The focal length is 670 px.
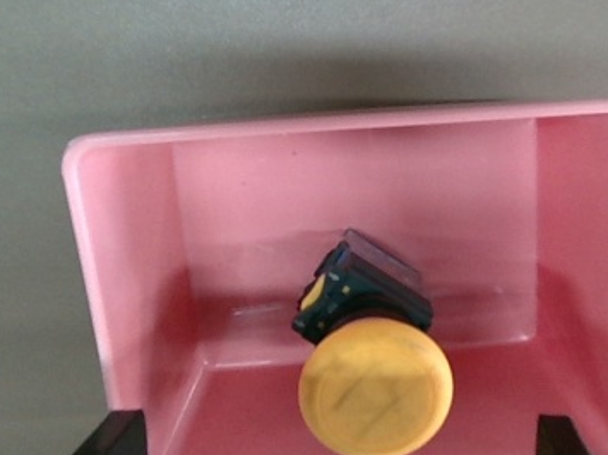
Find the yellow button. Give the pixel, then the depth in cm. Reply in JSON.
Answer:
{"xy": [374, 395], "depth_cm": 16.5}

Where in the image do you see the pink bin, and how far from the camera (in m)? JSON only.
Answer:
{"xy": [593, 257], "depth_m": 0.192}

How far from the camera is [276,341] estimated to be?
0.251m

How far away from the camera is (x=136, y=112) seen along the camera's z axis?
0.749 feet

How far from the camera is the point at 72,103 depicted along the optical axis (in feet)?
0.748

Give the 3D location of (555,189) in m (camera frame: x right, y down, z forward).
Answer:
(0.084, -0.013, 0.214)

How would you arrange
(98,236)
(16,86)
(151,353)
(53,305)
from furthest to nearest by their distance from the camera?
1. (53,305)
2. (16,86)
3. (151,353)
4. (98,236)

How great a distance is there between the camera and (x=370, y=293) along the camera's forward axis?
0.648 feet

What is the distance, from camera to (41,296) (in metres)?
0.248

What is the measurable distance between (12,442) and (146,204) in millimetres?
122

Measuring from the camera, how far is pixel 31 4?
0.719ft

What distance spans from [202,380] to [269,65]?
0.377 feet

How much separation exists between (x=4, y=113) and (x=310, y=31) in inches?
4.11

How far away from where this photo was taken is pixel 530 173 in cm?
22.9

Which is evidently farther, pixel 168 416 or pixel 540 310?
pixel 540 310

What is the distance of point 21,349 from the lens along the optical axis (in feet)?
0.834

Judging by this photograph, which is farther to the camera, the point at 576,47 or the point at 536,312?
the point at 536,312

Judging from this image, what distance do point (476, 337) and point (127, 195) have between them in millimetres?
138

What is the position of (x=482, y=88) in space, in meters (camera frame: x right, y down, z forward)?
(0.062, -0.048, 0.222)
